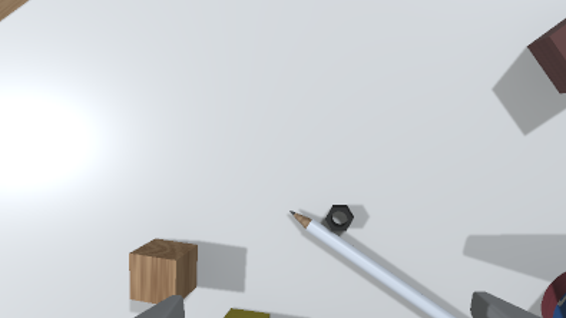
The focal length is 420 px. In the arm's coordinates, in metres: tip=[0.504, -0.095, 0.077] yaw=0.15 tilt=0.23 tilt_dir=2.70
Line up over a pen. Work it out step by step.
Pen: at (391, 281)
Going straight down, the gripper lands at: (345, 238)
Error right in the picture ≈ 0.024 m
Error up in the picture ≈ -0.020 m
Picture right, in the arm's axes = (cos(yaw), sin(yaw)) = (cos(0.15), sin(0.15)) = (0.989, 0.149)
Picture up, in the arm's axes = (-sin(yaw), cos(yaw)) = (-0.149, 0.989)
Move = error right × picture right + error up × picture up = 0.024 × (0.989, 0.149) + (-0.020) × (-0.149, 0.989) = (0.027, -0.016) m
Target = tip + move = (0.504, -0.095) + (0.027, -0.016) = (0.531, -0.111) m
Length of the move = √(0.027² + (-0.016)²) = 0.031 m
Lined up already (within 0.02 m)? 0.031 ≥ 0.02, so no
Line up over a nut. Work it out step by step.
Nut: at (340, 225)
Going straight down, the gripper lands at: (345, 238)
Error right in the picture ≈ -0.003 m
Error up in the picture ≈ 0.009 m
Picture right, in the arm's axes = (cos(yaw), sin(yaw)) = (cos(0.15), sin(0.15)) = (0.989, 0.149)
Picture up, in the arm's axes = (-sin(yaw), cos(yaw)) = (-0.149, 0.989)
Move = error right × picture right + error up × picture up = -0.003 × (0.989, 0.149) + 0.009 × (-0.149, 0.989) = (-0.004, 0.008) m
Target = tip + move = (0.504, -0.095) + (-0.004, 0.008) = (0.500, -0.087) m
Length of the move = √((-0.004)² + 0.008²) = 0.009 m
Lined up already (within 0.02 m)? 0.009 < 0.02, so yes
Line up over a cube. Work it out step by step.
Cube: at (162, 271)
Going straight down, the gripper lands at: (345, 238)
Error right in the picture ≈ -0.094 m
Error up in the picture ≈ -0.013 m
Picture right, in the arm's axes = (cos(yaw), sin(yaw)) = (cos(0.15), sin(0.15)) = (0.989, 0.149)
Picture up, in the arm's axes = (-sin(yaw), cos(yaw)) = (-0.149, 0.989)
Move = error right × picture right + error up × picture up = -0.094 × (0.989, 0.149) + (-0.013) × (-0.149, 0.989) = (-0.091, -0.027) m
Target = tip + move = (0.504, -0.095) + (-0.091, -0.027) = (0.413, -0.122) m
Length of the move = √((-0.091)² + (-0.027)²) = 0.095 m
Lined up already (within 0.02 m)? 0.095 ≥ 0.02, so no
